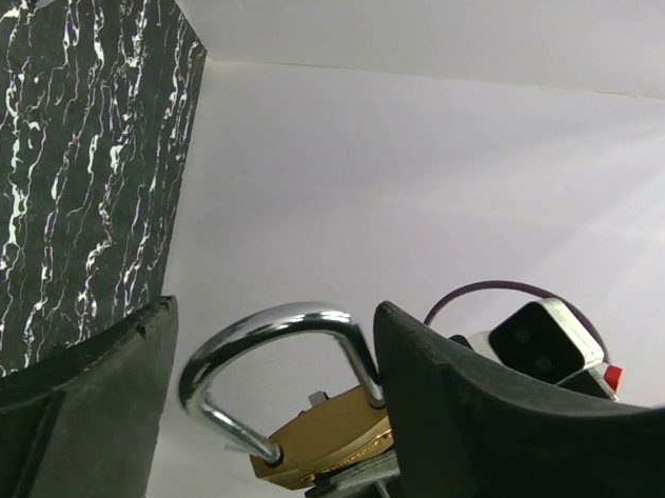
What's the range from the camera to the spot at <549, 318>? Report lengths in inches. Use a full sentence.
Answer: In this image, the depth of the spot at <549, 318> is roughly 10.2 in.
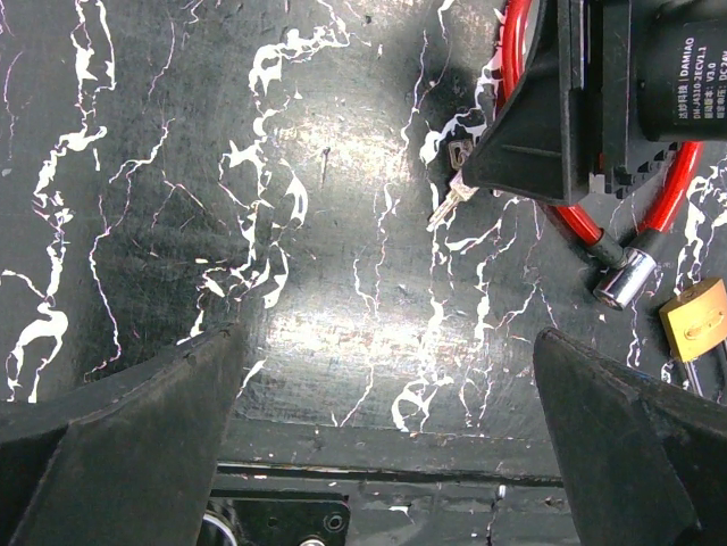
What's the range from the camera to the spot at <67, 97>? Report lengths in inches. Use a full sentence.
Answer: In this image, the depth of the spot at <67, 97> is roughly 10.3 in.
